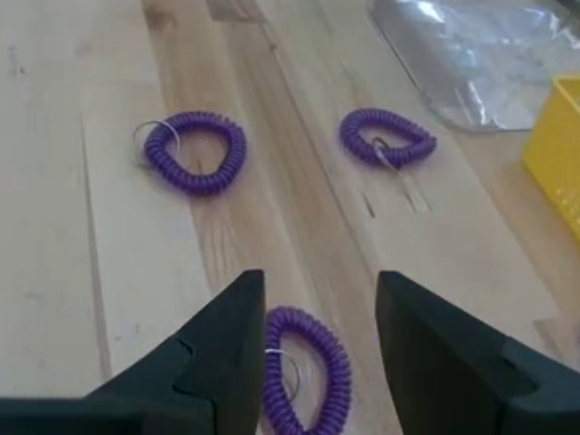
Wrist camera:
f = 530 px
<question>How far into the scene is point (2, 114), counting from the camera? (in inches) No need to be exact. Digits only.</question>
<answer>10</answer>
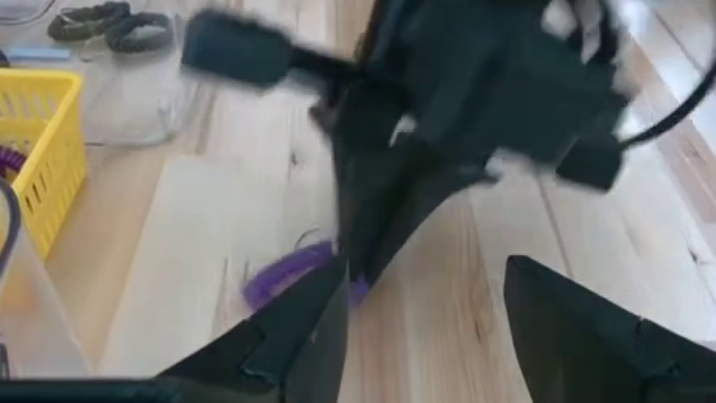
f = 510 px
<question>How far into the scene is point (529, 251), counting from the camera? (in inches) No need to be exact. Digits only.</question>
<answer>11</answer>
